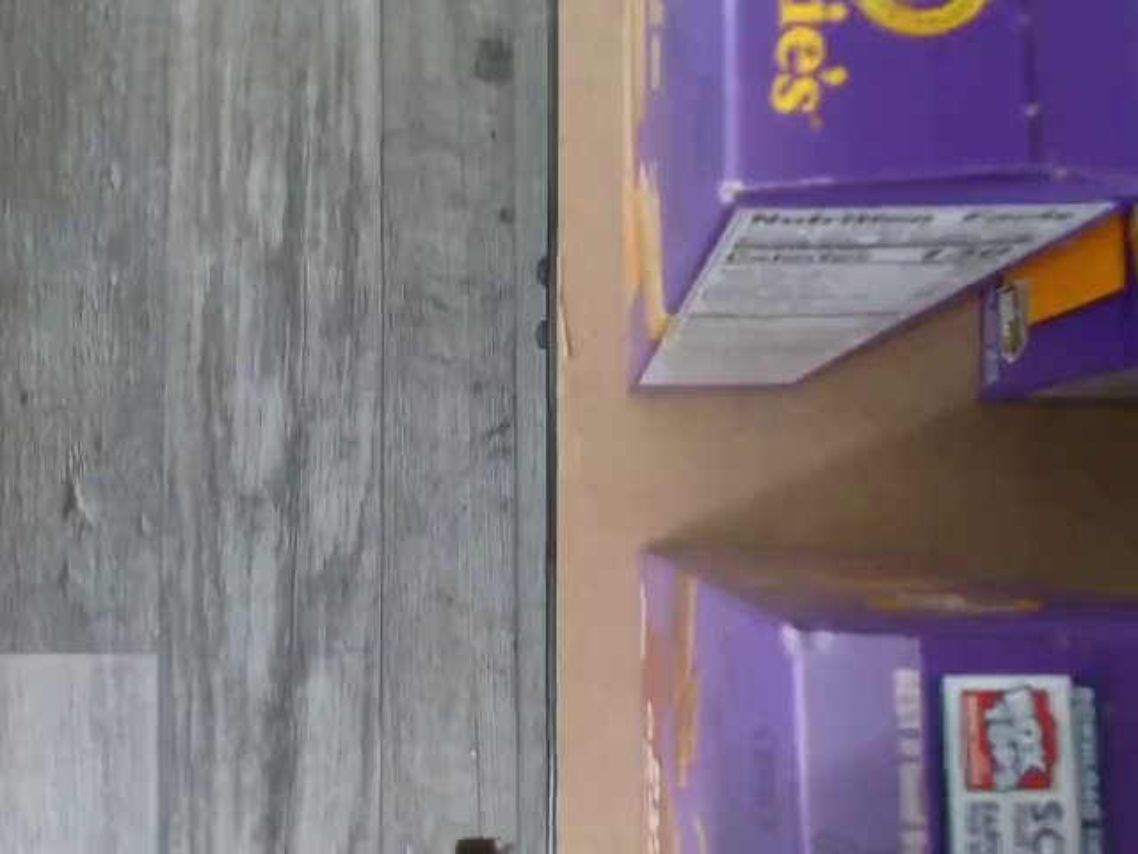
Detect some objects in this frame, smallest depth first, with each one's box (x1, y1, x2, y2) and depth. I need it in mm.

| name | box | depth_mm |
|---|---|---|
| purple cardboard box | [640, 555, 1138, 854] | 108 |
| purple cardboard box | [624, 0, 1138, 388] | 112 |
| purple cardboard box | [982, 214, 1138, 400] | 258 |

